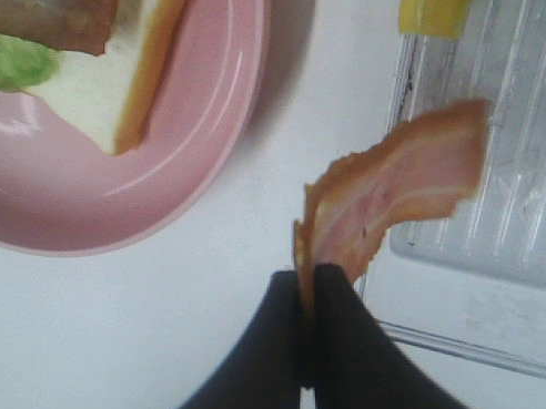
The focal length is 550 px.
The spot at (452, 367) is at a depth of 24 cm.
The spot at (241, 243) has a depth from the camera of 25 cm.
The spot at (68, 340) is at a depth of 30 cm.
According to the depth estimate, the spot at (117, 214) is 24 cm from the camera.
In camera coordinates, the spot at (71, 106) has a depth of 22 cm.
